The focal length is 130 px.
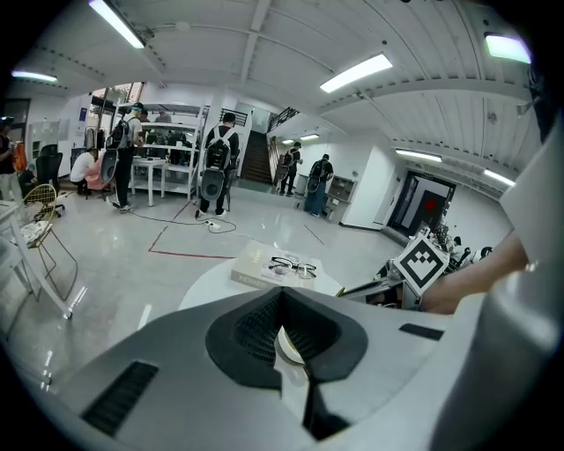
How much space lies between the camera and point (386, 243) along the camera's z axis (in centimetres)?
338.5

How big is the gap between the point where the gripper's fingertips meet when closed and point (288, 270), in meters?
0.281

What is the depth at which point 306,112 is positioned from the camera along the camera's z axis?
8.948ft

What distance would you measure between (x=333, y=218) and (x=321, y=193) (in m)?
0.773

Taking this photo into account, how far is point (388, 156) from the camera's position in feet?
9.839

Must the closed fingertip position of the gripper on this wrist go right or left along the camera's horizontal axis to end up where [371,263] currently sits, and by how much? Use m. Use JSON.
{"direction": "right", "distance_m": 1.615}

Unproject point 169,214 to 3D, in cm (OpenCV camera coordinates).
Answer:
(-172.9, -14.6, 171.2)

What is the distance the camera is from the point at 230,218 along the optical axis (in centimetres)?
216.7

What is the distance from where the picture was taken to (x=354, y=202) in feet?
10.833

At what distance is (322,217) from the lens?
3.906m

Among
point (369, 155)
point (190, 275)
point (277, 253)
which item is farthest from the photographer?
point (369, 155)

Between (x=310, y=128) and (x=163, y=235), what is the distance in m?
5.229

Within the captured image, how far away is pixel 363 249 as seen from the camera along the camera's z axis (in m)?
2.500

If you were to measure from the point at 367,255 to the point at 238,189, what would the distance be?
3.270 meters

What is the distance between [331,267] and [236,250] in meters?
1.260

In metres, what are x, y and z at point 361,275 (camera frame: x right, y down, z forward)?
(1.171, 0.743, 1.659)

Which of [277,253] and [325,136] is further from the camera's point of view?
[325,136]

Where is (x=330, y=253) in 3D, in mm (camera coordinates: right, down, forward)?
(794, 472, 2013)

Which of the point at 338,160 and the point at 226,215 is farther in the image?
the point at 338,160

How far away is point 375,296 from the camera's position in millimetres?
199

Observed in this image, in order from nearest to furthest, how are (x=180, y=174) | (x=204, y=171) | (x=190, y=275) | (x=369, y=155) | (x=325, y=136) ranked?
(x=190, y=275) → (x=204, y=171) → (x=369, y=155) → (x=180, y=174) → (x=325, y=136)

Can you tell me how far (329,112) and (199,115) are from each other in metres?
2.773

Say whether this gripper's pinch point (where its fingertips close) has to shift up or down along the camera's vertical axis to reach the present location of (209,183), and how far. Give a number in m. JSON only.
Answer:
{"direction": "up", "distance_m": 0.630}

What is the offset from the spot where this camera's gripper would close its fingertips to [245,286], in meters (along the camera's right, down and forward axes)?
(-0.102, 0.116, 0.219)

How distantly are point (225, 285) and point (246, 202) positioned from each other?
3.057 metres

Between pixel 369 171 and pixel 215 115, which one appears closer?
pixel 215 115

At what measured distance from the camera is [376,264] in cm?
205.2
